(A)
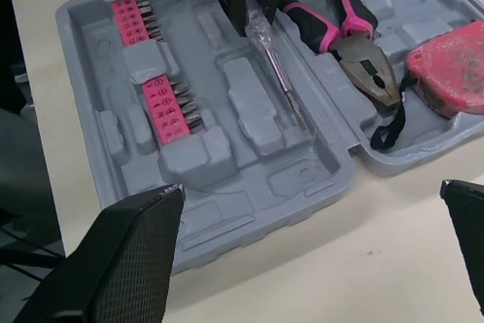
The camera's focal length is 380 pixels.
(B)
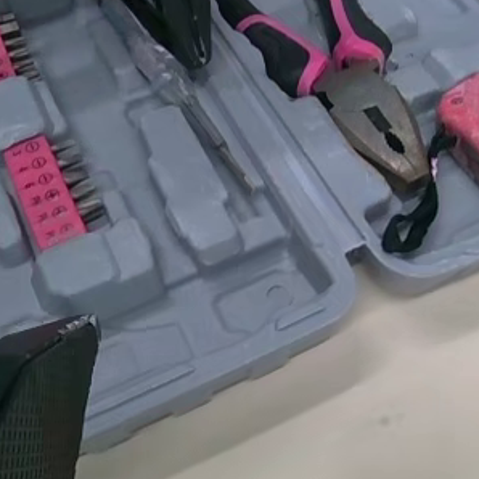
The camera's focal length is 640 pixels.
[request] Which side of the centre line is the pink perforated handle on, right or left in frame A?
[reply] Left
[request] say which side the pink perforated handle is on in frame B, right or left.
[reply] Left
